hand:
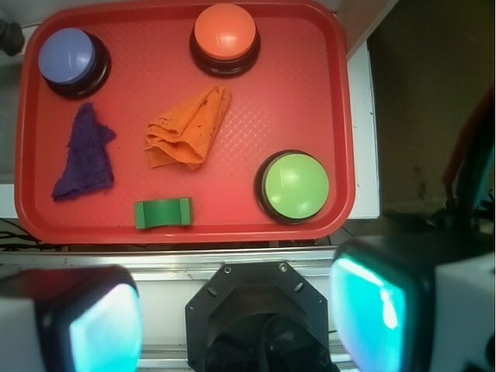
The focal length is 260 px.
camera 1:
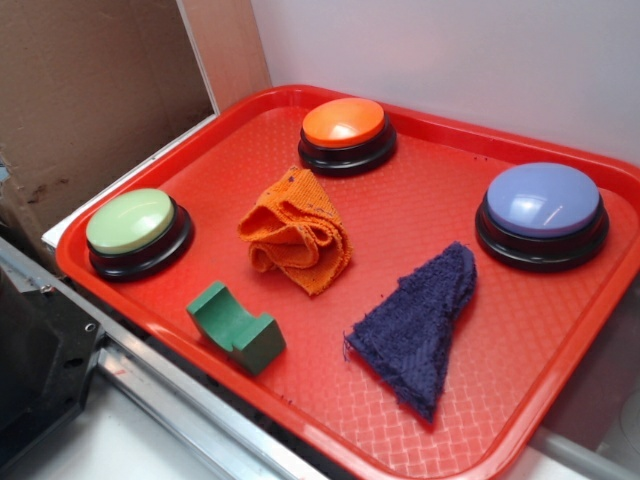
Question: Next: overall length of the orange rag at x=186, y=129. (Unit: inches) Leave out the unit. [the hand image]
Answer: 4.1

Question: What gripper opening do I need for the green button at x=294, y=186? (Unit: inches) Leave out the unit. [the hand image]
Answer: 2.9

